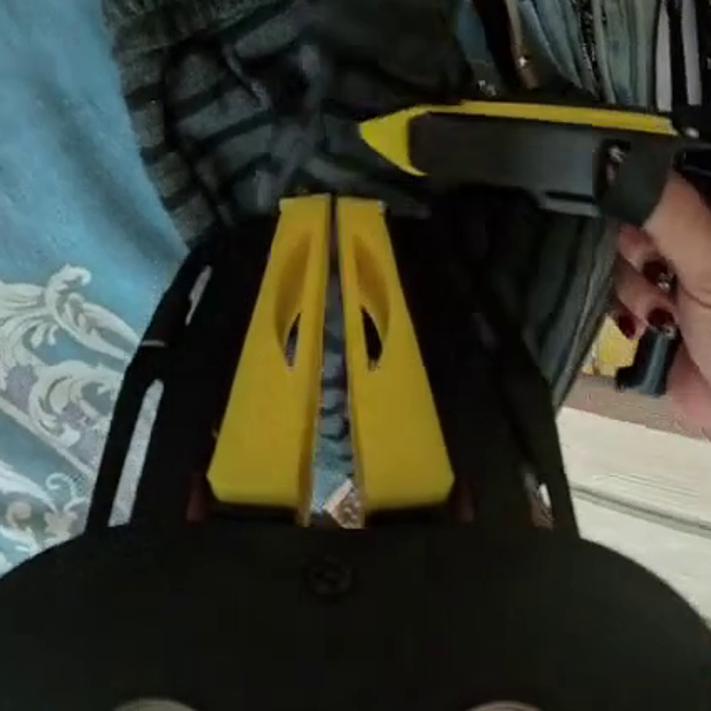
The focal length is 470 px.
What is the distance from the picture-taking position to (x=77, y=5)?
237 mm

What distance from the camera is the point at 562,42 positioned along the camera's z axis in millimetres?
476

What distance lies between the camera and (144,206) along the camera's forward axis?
0.33 metres

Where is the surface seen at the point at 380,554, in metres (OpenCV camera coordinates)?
(0.003, 0.026, 0.060)

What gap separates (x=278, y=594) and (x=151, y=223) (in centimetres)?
34.4

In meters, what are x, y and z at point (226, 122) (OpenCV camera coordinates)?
(-0.089, -0.156, 0.286)

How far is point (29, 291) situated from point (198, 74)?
20.7 cm

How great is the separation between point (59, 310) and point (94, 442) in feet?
0.40

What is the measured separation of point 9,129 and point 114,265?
13.1cm

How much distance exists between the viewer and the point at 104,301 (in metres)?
0.34

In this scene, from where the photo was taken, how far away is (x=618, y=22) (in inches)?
16.67

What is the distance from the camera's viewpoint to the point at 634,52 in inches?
17.31

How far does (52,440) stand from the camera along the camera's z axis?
0.35 metres

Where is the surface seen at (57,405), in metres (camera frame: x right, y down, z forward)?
(-0.240, 0.054, 0.346)

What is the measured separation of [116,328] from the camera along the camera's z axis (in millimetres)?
355

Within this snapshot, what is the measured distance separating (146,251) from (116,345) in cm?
8.3

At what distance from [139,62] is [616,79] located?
561mm

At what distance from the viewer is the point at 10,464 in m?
0.33
